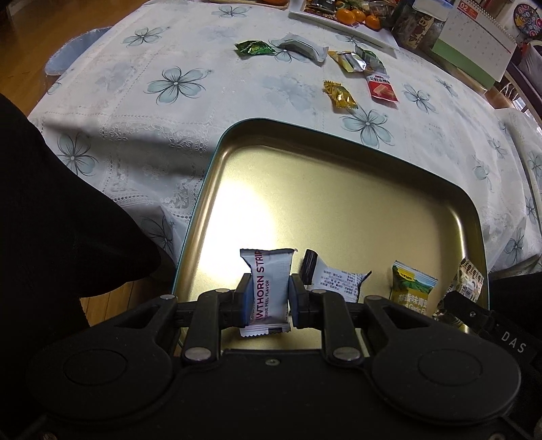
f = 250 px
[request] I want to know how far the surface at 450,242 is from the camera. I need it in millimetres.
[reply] Roughly 250 millimetres.
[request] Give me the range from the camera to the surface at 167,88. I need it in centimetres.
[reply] Roughly 26.3 centimetres.
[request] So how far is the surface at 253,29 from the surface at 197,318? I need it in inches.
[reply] Roughly 18.0 inches.
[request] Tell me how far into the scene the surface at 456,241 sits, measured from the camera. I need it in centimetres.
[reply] Roughly 25.3 centimetres.
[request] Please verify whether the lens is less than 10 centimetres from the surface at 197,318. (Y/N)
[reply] Y.
